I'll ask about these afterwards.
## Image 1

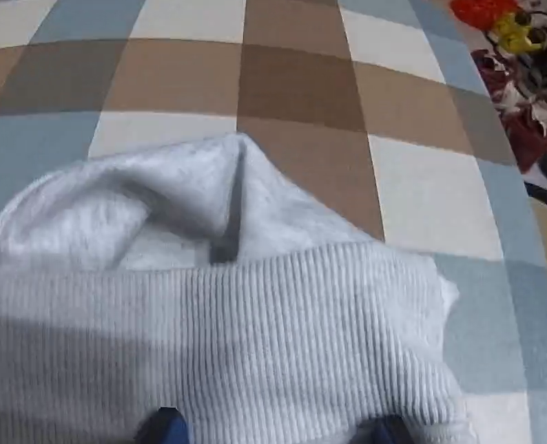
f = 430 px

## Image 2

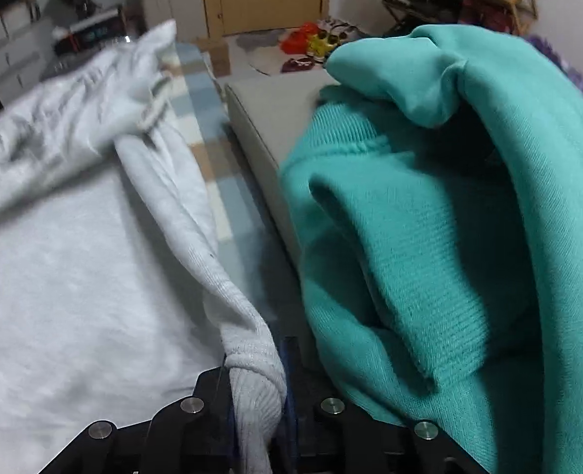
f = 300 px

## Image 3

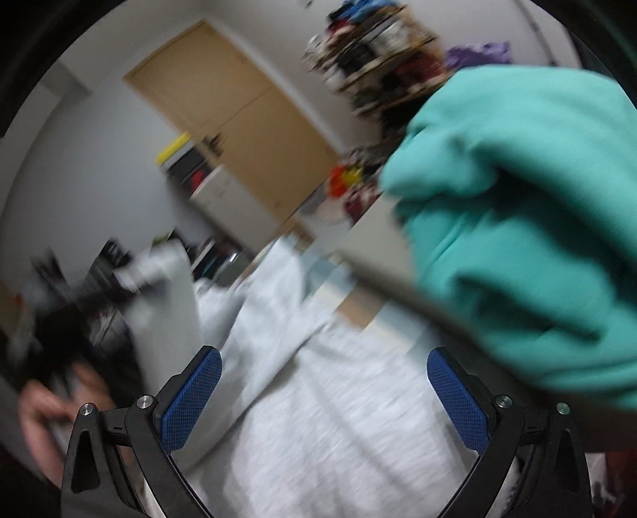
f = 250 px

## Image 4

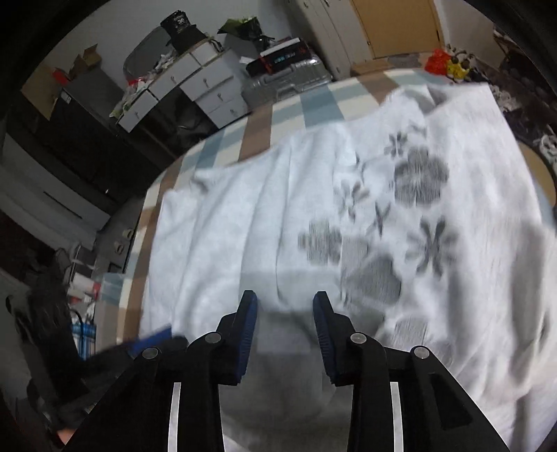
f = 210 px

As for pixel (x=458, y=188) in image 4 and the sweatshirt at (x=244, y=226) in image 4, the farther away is the sweatshirt at (x=244, y=226) in image 4.
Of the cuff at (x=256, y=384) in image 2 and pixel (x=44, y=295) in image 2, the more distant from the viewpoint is pixel (x=44, y=295) in image 2.
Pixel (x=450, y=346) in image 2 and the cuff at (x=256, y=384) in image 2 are 6.2 cm apart.
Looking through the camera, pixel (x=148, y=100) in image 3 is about 125.0 cm away.
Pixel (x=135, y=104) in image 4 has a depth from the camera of 102.7 cm.
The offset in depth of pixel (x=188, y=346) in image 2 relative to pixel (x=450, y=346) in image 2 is 8.1 cm.
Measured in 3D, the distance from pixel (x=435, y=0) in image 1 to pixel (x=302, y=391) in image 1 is 154.6 cm.
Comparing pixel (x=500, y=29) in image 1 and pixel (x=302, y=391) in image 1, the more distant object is pixel (x=500, y=29) in image 1.
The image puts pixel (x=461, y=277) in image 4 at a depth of 10.7 cm.
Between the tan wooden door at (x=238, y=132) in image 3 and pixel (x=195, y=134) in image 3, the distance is 37.4 cm.
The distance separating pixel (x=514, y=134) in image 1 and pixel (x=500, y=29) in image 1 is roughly 60.8 cm.
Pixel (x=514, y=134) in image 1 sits 82.2 cm from the camera.
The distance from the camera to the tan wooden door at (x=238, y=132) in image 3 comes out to 173.8 cm.
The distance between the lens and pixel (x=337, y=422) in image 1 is 11.6 cm.
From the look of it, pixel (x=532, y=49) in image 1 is 108.2 cm from the camera.
